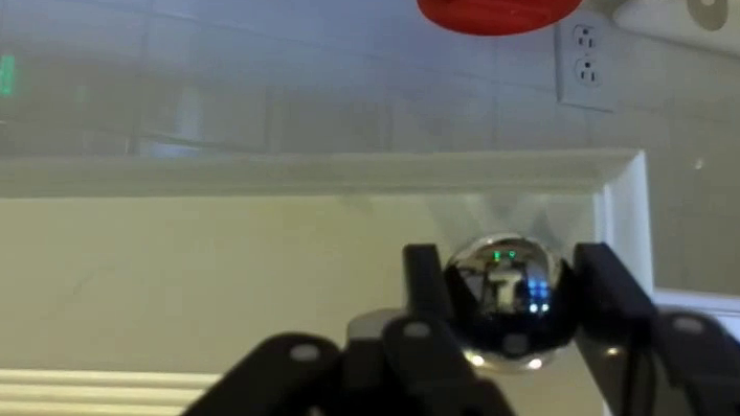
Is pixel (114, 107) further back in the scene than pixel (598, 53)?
No.
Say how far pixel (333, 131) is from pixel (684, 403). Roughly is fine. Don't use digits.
Six hundred thirty-two millimetres.
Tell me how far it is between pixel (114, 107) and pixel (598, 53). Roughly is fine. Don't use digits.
Five hundred twenty-two millimetres.
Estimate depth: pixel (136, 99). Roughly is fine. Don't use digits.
Six hundred sixty millimetres.
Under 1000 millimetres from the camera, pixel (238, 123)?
Yes.
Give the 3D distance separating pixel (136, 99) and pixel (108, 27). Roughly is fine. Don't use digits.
Sixty-eight millimetres.
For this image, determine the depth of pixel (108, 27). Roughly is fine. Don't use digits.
Six hundred sixty-three millimetres.
